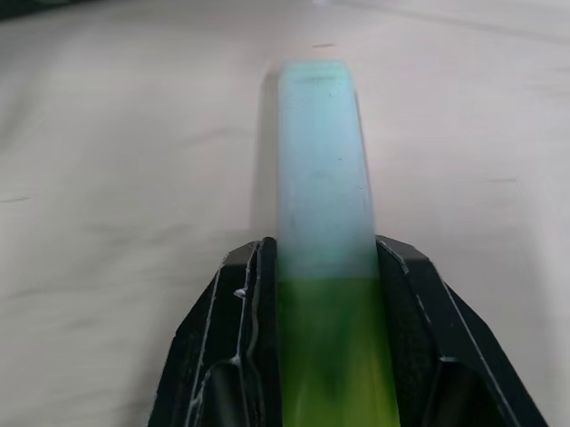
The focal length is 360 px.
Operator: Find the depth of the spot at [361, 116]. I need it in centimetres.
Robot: Depth: 12.9 cm.
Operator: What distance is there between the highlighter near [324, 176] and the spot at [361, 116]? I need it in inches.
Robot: Looks like 1.7 in.
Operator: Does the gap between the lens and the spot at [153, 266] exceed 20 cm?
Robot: No.
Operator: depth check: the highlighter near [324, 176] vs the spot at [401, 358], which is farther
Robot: I'd go with the highlighter near [324, 176].
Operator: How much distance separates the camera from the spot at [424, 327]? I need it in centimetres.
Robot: The spot at [424, 327] sits about 6.3 cm away.
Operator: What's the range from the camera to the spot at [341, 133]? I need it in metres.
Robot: The camera is 0.107 m from the spot at [341, 133].
